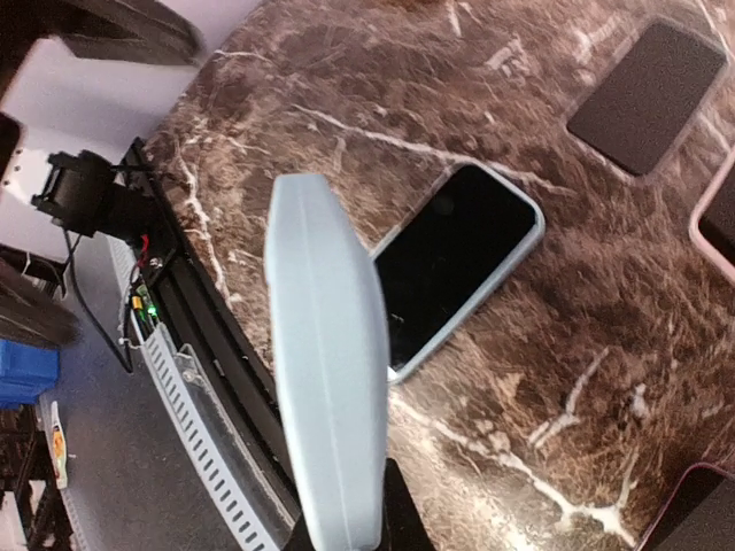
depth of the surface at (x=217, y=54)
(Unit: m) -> 0.50 m
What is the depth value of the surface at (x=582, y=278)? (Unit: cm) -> 21 cm
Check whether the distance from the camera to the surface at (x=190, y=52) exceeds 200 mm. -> No
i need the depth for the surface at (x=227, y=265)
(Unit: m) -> 0.35 m
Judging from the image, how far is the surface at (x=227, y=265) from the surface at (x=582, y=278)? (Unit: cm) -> 29 cm
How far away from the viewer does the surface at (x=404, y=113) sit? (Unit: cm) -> 30 cm
